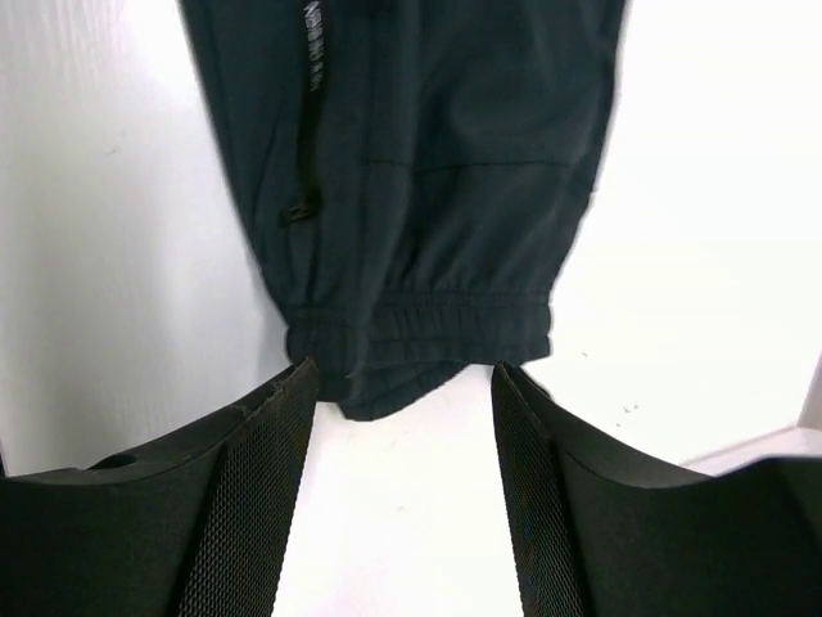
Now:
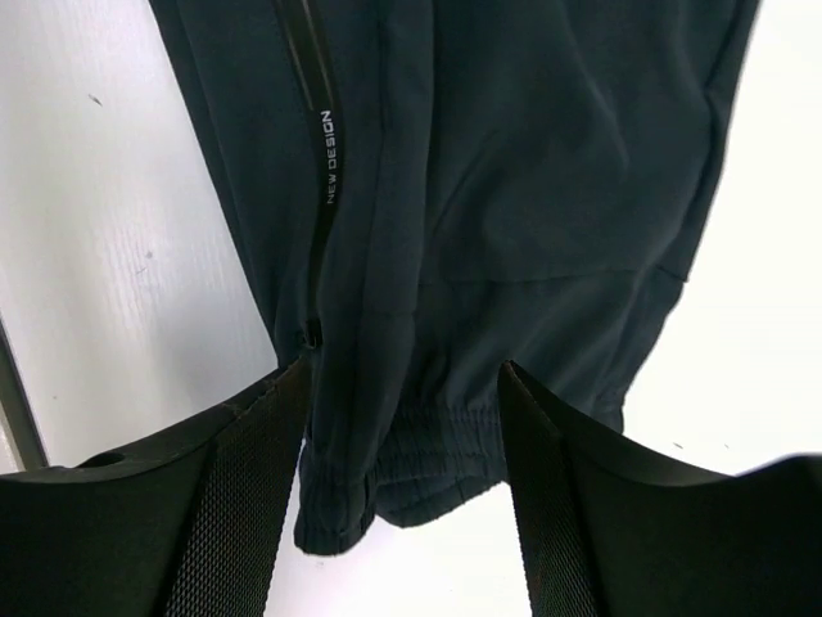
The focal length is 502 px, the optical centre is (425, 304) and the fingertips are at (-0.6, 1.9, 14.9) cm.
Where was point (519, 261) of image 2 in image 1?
[483, 141]
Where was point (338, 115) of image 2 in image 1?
[326, 7]
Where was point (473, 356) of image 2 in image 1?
[441, 235]
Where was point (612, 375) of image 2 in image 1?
[544, 267]
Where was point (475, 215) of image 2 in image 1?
[441, 109]
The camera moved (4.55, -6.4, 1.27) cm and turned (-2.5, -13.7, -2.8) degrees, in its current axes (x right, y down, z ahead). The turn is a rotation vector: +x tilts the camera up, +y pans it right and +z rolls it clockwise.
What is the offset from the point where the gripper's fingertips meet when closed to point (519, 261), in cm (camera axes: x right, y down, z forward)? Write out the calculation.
Same point in image 1: (483, 141)
Lens distortion: small
With the camera's turn undone = (483, 141) rotated by (2.5, 13.7, 2.8) degrees = (622, 112)
Shift in y = 112 - 261 = -149 px
Pixels from centre = 112 - 304 = -192 px
Depth = (focal length × move down - pixels from centre × move ahead) / shift = (502 × (-6.4) - (-192) × 1.27) / (-149) = (-3212.8 - (-243.84)) / (-149) = -2968.96 / (-149) = 19.9 cm
Right of the camera = (x - centre x) × depth / focal length = (519 - 425) × 19.9 / 502 = 3.7 cm
Down from the camera = (y - centre y) × depth / focal length = (261 - 304) × 19.9 / 502 = -1.7 cm
From the fingertips = (right, down, depth) - fingertips = (3.7, -1.7, 19.9) - (-0.6, 1.9, 14.9) = (4.3, -3.6, 5.0) cm
If I closed now, would that point be between the fingertips? no
